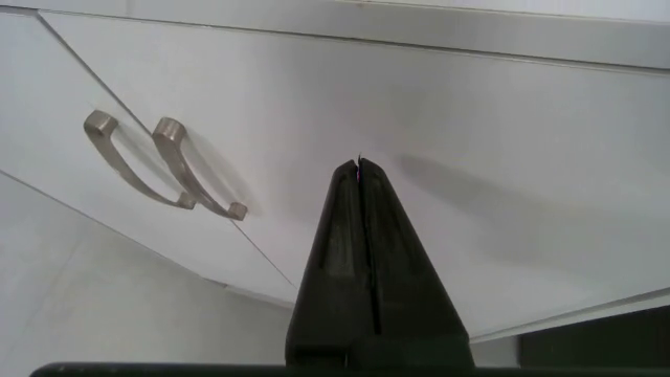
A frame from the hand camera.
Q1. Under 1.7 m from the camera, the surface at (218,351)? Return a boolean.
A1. True

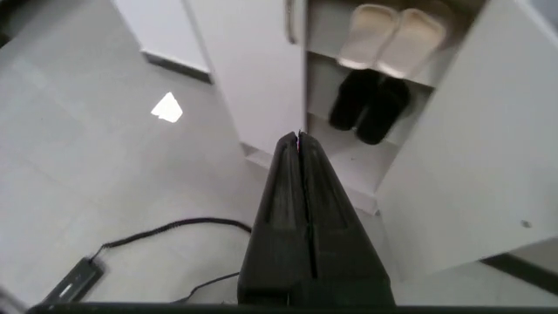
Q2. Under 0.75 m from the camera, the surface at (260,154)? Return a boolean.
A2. False

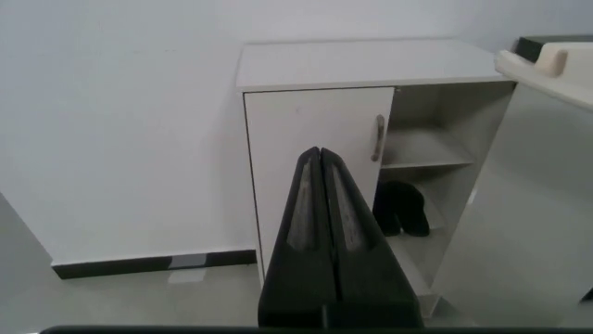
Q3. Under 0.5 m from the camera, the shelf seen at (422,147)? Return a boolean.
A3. False

